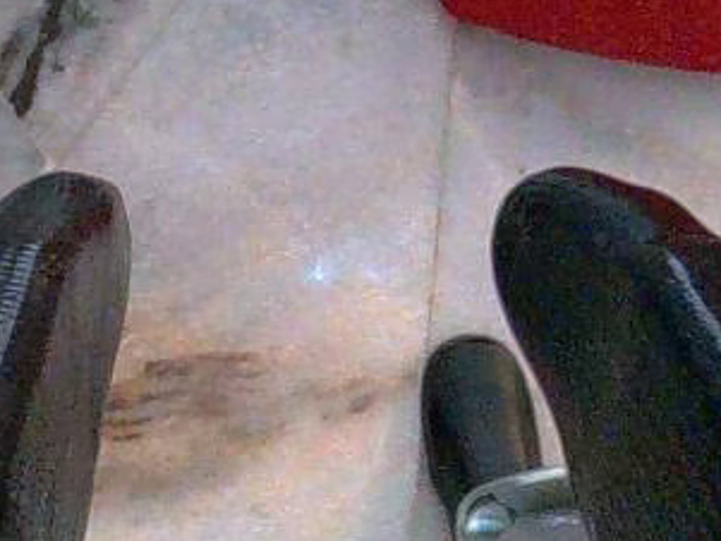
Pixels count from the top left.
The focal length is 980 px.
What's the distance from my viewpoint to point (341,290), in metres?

0.645

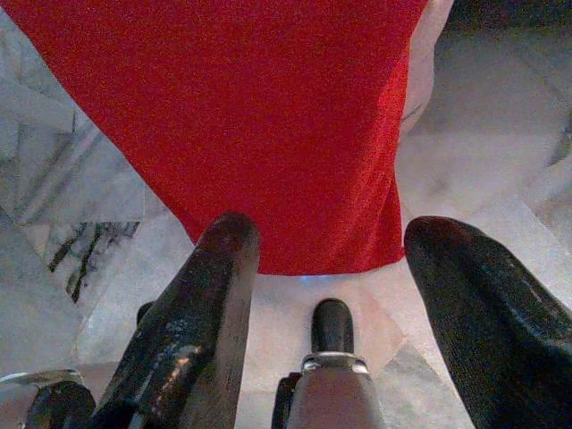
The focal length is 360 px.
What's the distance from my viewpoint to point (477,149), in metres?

0.612

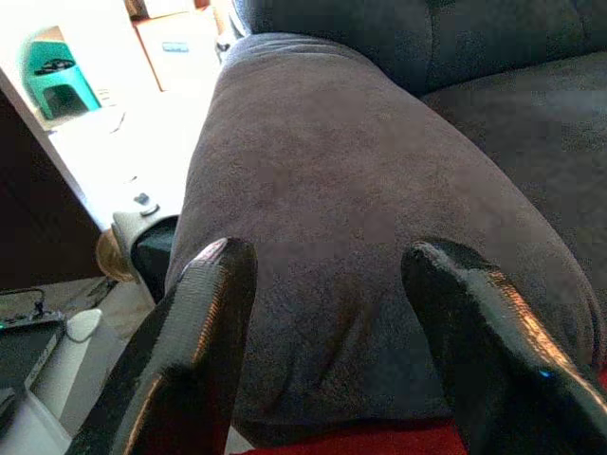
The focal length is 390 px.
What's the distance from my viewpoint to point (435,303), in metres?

0.088

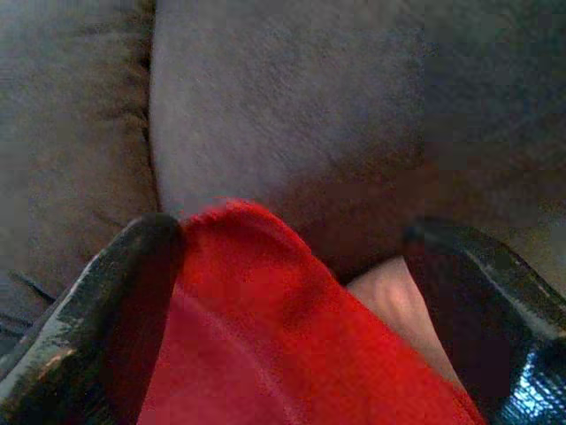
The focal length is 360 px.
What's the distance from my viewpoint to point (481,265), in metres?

0.069

